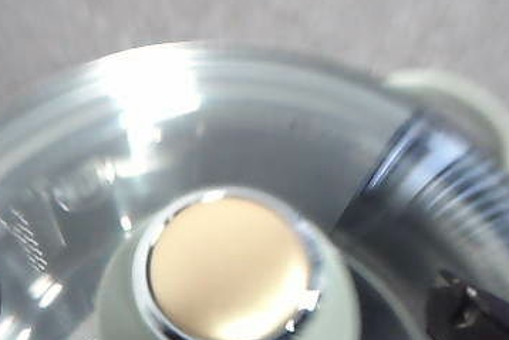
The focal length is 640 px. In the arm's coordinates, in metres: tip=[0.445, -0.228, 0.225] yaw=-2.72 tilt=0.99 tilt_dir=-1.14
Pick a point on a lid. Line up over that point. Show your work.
Lid: at (31, 198)
Going straight down, the gripper lands at: (220, 337)
Gap right in the picture: about -0.071 m
Gap up in the picture: about 0.076 m
Picture right, in the arm's axes = (cos(yaw), sin(yaw)) = (cos(-2.72), sin(-2.72)) = (-0.912, -0.409)
Picture up, in the arm's axes = (-sin(yaw), cos(yaw)) = (0.409, -0.912)
Move = gap right * picture right + gap up * picture up = -0.071 * (-0.912, -0.409) + 0.076 * (0.409, -0.912) = (0.096, -0.040) m
Target = tip + move = (0.445, -0.228) + (0.096, -0.040) = (0.541, -0.268) m
Distance to move = sqrt(0.096^2 + (-0.040)^2) = 0.104 m
Lined up already (within 0.02 m)? 0.104 >= 0.02, so no
